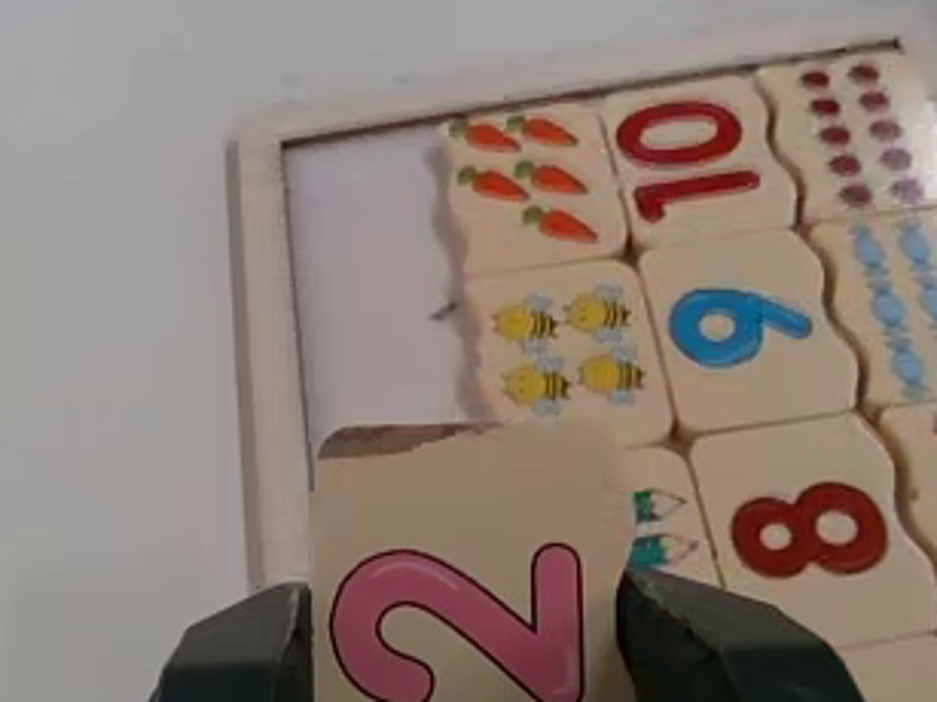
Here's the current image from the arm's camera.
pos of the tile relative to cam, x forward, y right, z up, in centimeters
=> [18.5, 6.1, 2.2]
